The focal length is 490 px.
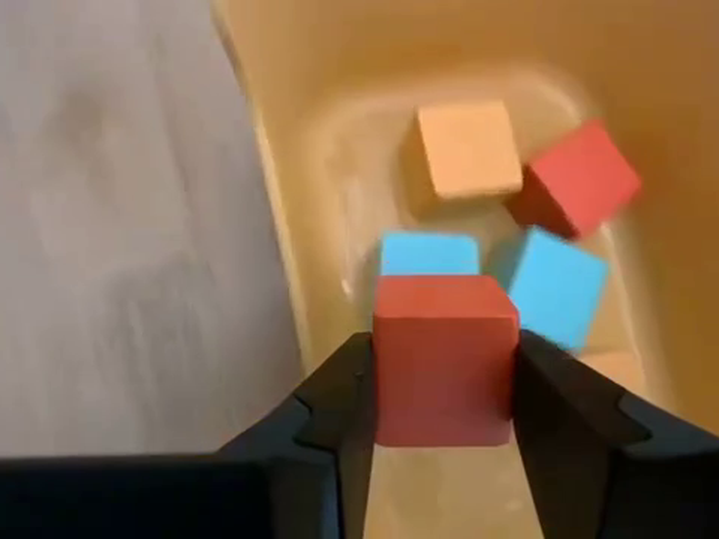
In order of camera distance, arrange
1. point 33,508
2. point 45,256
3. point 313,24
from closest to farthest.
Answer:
point 33,508 → point 313,24 → point 45,256

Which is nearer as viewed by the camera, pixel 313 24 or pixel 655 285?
pixel 313 24

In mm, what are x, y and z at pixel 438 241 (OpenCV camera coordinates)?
(23, -8, 141)

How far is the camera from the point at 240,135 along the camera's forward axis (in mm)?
173

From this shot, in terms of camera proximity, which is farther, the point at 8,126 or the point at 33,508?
the point at 8,126

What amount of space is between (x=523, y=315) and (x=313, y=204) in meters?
0.08

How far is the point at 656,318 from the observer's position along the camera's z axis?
0.17m

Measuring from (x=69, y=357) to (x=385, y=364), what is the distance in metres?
0.11

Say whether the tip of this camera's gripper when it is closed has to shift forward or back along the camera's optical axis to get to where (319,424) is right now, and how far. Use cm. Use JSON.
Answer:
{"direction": "back", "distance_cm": 4.1}

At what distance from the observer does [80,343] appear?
0.16 metres

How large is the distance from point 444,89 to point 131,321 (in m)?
0.13

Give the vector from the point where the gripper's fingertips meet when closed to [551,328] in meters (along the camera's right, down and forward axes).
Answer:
(0.040, -0.002, 0.035)

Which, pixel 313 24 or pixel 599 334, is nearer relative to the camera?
pixel 313 24

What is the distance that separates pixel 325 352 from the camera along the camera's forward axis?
0.516ft

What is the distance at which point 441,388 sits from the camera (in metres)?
0.10

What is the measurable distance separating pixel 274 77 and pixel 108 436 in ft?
0.40

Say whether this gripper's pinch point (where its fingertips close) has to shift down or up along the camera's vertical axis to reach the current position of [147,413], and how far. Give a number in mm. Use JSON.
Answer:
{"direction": "down", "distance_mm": 27}

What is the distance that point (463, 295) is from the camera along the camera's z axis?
0.11m

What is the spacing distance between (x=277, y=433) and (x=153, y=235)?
0.12m

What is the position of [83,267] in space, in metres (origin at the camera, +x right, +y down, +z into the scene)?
(-0.089, -0.001, 0.162)

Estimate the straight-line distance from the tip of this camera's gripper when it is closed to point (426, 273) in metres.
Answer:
0.04

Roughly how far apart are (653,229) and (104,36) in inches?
7.99

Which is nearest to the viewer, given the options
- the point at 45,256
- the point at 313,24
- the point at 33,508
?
the point at 33,508

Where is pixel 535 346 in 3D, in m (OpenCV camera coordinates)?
(0.035, 0.015, 0.095)

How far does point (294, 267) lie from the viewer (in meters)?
0.12

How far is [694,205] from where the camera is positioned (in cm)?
14.9

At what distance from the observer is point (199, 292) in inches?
6.49
